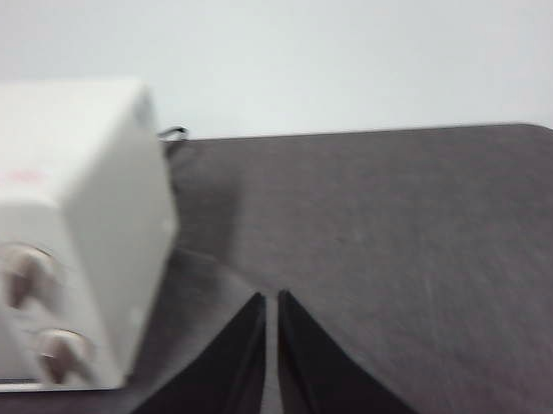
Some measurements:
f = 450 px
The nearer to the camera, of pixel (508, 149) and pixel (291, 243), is pixel (291, 243).
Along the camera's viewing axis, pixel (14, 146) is 302 mm out.
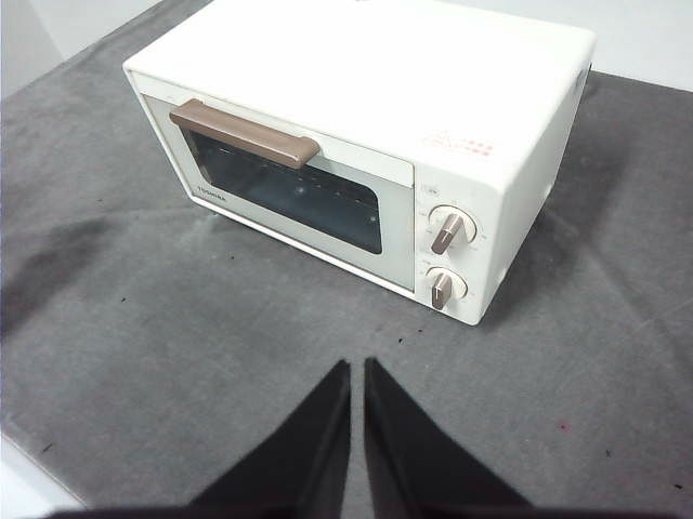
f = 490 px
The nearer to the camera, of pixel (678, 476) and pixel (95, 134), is pixel (678, 476).
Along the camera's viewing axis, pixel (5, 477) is 423 mm out.
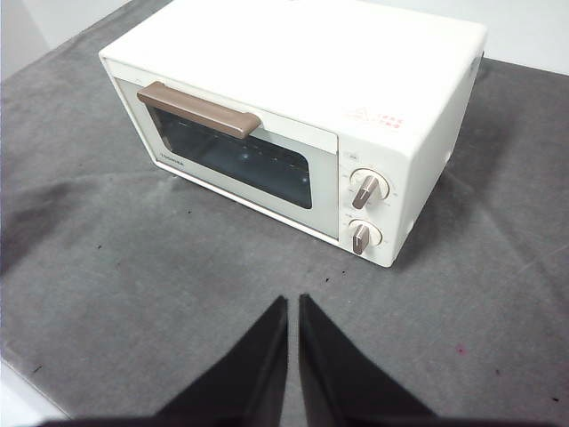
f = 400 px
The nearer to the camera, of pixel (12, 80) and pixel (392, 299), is pixel (392, 299).
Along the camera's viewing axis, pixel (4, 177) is 632 mm out.
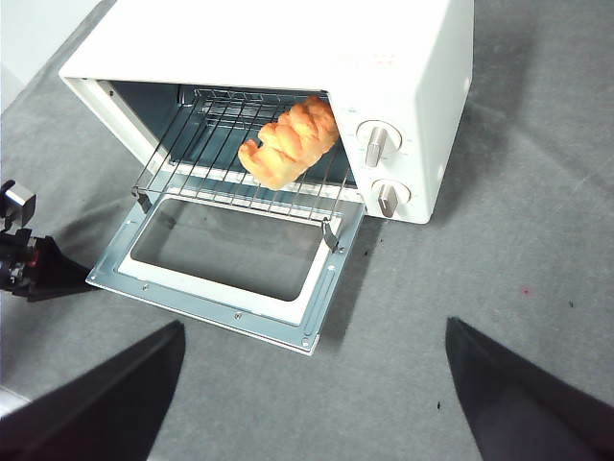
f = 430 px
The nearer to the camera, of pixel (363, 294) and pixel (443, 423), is pixel (443, 423).
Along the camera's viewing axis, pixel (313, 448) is 382 mm out.
